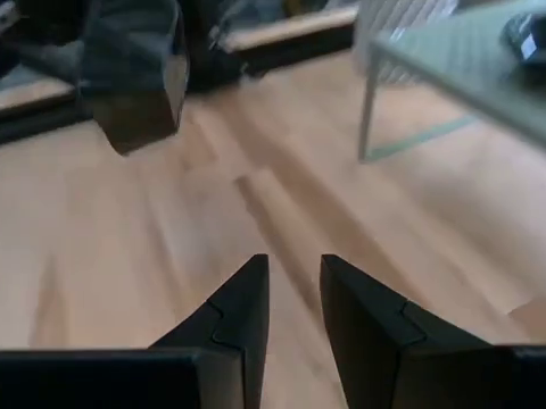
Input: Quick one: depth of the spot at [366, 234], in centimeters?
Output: It's 34.6 cm away.
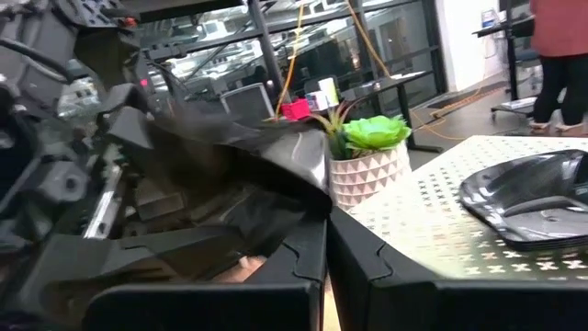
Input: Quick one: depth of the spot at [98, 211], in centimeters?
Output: It's 16.5 cm away.
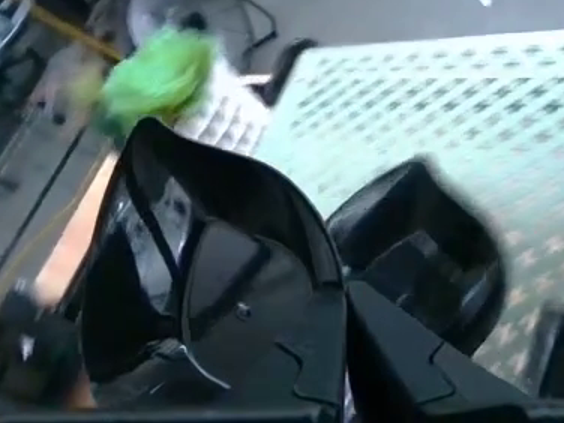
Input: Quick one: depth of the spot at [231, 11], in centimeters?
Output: It's 208.3 cm away.
